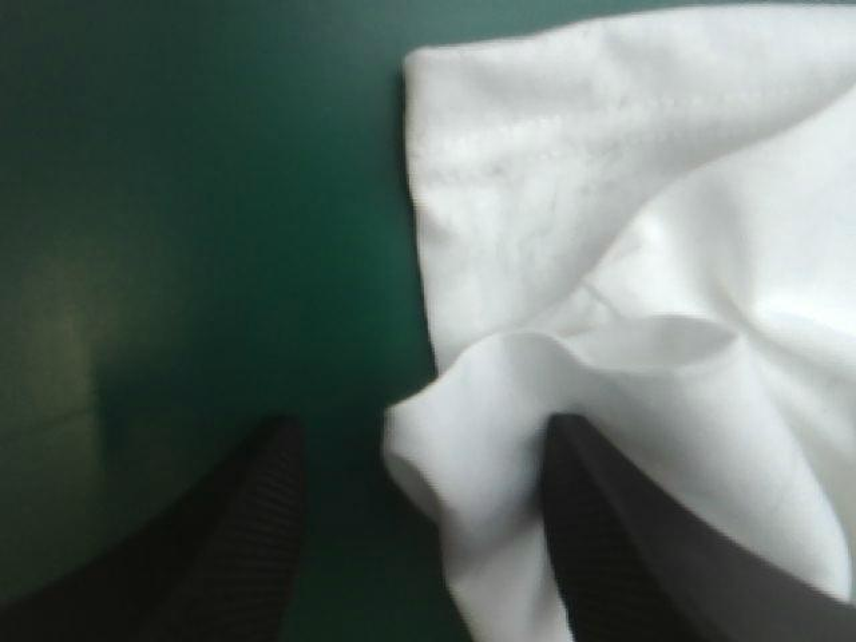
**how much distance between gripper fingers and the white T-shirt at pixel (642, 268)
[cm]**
Around 5.2 cm.

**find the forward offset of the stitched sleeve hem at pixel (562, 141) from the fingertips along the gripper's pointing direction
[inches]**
Around 0.6 in.

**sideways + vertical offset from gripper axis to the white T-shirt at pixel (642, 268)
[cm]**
Right 3.9 cm, up 3.2 cm.

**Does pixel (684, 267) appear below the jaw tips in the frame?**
No.

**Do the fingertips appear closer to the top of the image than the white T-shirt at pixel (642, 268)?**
No.

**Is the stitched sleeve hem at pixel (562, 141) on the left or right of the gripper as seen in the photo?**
Right.

